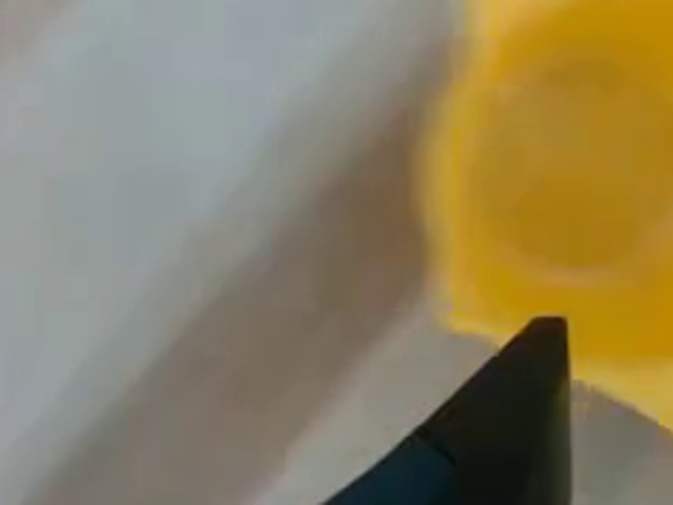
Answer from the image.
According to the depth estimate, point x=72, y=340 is 7.7 inches from the camera.
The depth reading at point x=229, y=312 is 7.7 inches.
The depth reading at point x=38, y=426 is 7.8 inches.
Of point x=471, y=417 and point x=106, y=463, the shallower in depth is point x=471, y=417.
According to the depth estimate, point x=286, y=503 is 7.9 inches from the camera.
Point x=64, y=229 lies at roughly 7.6 inches from the camera.
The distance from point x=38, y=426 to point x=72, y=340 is 0.7 inches.
